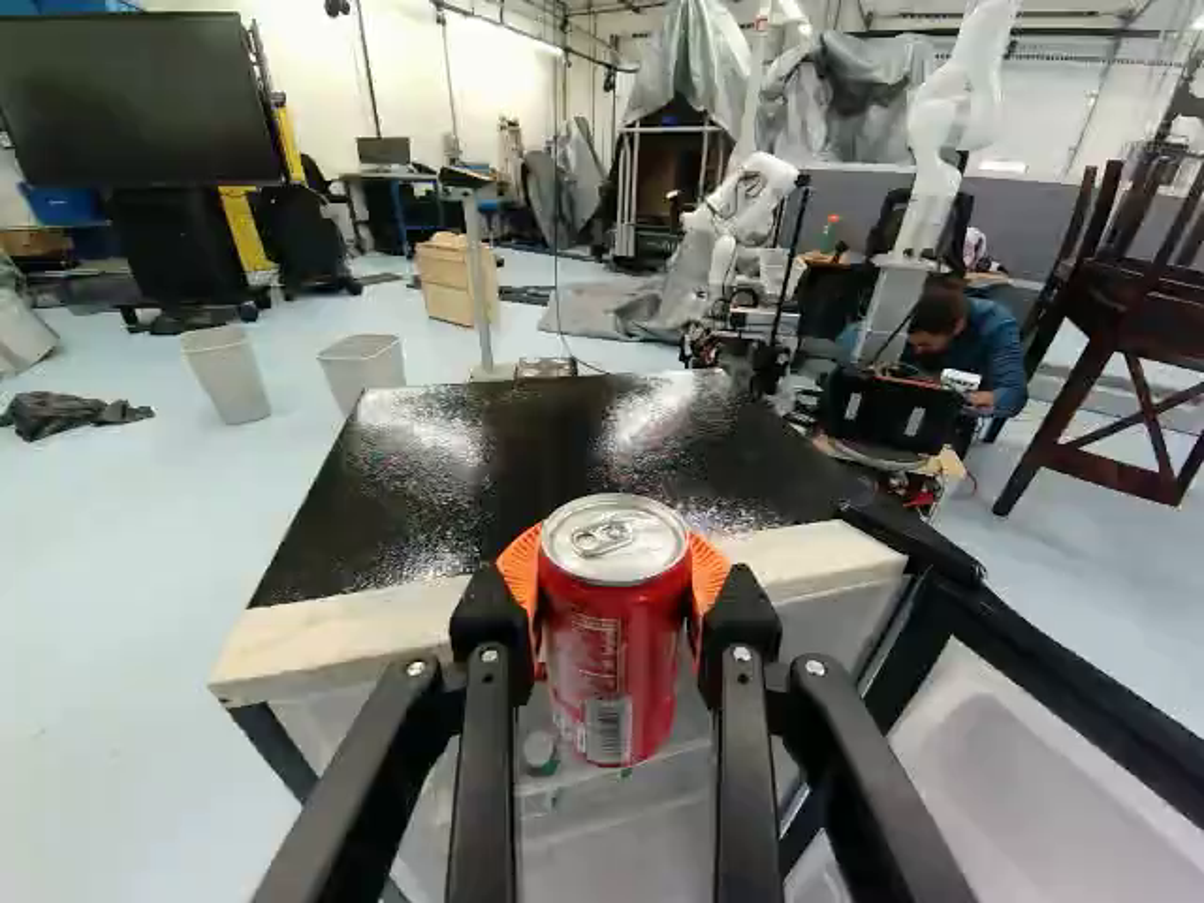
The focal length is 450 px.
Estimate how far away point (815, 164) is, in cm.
300.5
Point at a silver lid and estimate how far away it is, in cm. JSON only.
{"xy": [612, 537], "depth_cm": 16.7}
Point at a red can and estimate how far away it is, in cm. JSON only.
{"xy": [608, 691], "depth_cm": 16.5}
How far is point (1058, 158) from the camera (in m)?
5.309
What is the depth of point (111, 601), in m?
1.208
